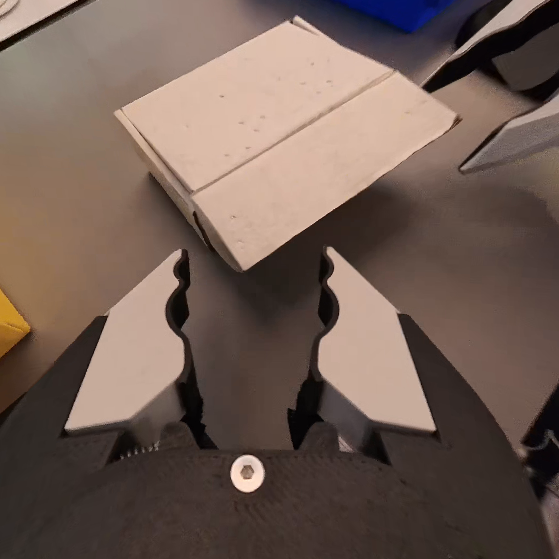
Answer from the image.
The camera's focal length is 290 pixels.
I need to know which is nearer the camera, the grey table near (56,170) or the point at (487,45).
the point at (487,45)
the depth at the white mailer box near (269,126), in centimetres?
about 16.6 centimetres
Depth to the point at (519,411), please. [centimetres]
about 16.9 centimetres
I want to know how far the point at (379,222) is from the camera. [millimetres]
about 214 millimetres
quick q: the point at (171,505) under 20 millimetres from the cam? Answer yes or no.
no
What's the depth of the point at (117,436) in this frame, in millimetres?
about 58 millimetres
